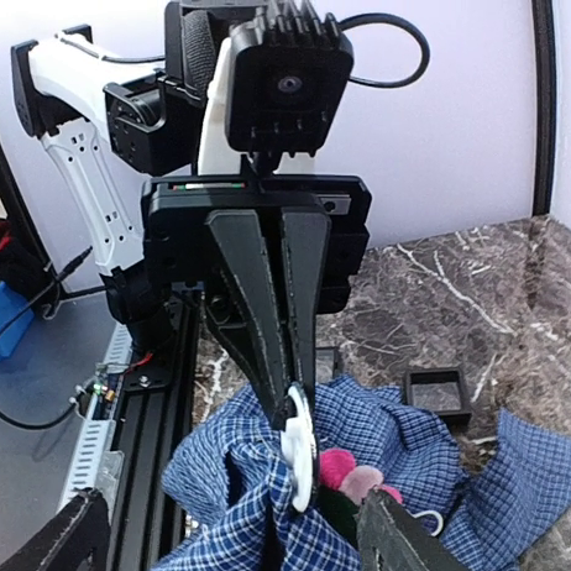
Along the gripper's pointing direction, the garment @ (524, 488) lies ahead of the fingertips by 12 centimetres.
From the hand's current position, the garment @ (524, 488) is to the right.
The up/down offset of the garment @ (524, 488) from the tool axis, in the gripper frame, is 18 centimetres down.
